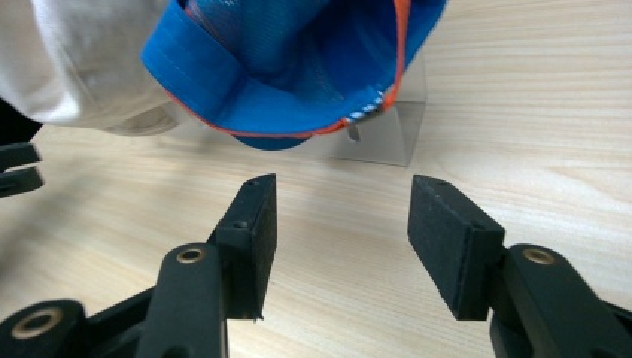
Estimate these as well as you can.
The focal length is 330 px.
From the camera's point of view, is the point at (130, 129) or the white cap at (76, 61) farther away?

The point at (130, 129).

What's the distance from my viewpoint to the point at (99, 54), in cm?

Around 18.6 cm.

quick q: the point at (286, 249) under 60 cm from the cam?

Yes.

